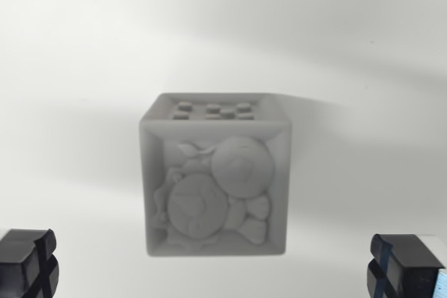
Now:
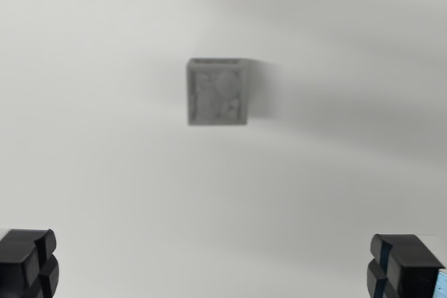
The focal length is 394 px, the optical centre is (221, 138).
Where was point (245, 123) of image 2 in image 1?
[283, 251]
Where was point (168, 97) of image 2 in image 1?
[118, 171]
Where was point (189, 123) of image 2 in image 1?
[151, 253]
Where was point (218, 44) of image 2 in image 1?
[218, 64]
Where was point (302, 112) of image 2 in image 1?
[385, 196]
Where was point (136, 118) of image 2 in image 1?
[58, 209]
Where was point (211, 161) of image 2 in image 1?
[205, 286]
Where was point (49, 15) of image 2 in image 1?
out of view
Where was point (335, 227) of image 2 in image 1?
out of view
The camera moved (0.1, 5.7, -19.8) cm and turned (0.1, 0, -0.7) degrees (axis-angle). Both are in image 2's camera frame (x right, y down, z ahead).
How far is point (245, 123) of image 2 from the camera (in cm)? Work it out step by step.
Match in image 1: (283, 251)
Lens distortion: small
With the camera's turn undone = (283, 251) rotated by (-0.1, 0, 0.7) degrees = (282, 252)
Shift in y = 252 − 123 = 129 px
Pixels from centre = 252 − 138 = 114 px
Depth = (focal length × move down − pixels from centre × move ahead) ÷ shift = (394 × 5.7 − 114 × (-19.8)) ÷ 129 = (2245.8 − (-2257.2)) ÷ 129 = 4503 ÷ 129 = 34.9 cm
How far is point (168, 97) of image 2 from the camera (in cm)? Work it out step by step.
Match in image 1: (118, 171)
Lens distortion: small
With the camera's turn undone = (118, 171) rotated by (-0.1, 0, 0.7) degrees = (118, 170)
Shift in y = 170 − 97 = 73 px
Pixels from centre = 170 − 138 = 32 px
Depth = (focal length × move down − pixels from centre × move ahead) ÷ shift = (394 × 5.7 − 32 × (-19.8)) ÷ 73 = (2245.8 − (-633.6)) ÷ 73 = 2879.4 ÷ 73 = 39.4 cm
